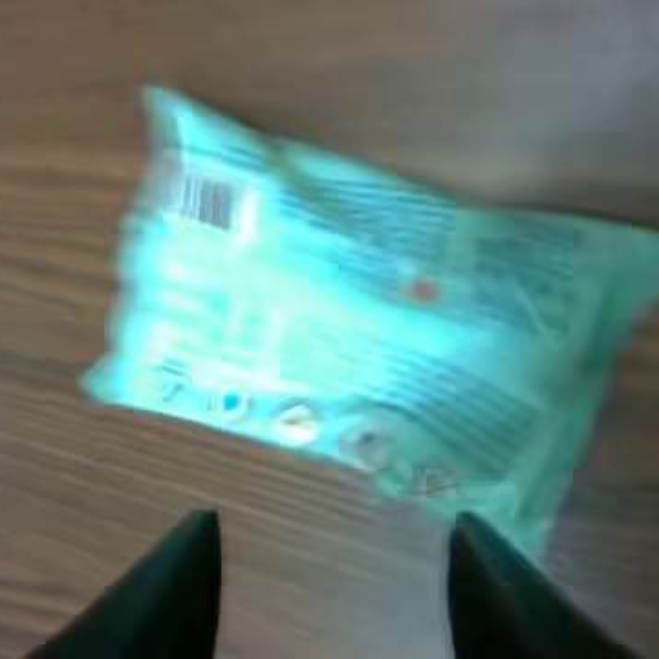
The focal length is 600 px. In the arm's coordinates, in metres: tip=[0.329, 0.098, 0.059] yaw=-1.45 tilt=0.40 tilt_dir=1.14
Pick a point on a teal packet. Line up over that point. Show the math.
Teal packet: pixel (367, 330)
Going straight down, the gripper lands at: (421, 408)
Error right in the image ≈ -0.015 m
Error up in the image ≈ 0.020 m
Image right, in the arm's axes = (cos(yaw), sin(yaw)) = (cos(-1.45), sin(-1.45)) = (0.121, -0.993)
Image up, in the arm's axes = (-sin(yaw), cos(yaw)) = (0.993, 0.121)
Move = error right × image right + error up × image up = -0.015 × (0.121, -0.993) + 0.020 × (0.993, 0.121) = (0.018, 0.017) m
Target = tip + move = (0.329, 0.098) + (0.018, 0.017) = (0.347, 0.115) m
Length of the move = √(0.018² + 0.017²) = 0.025 m
Lined up to begin with (within 0.02 m)? 0.025 ≥ 0.02, so no
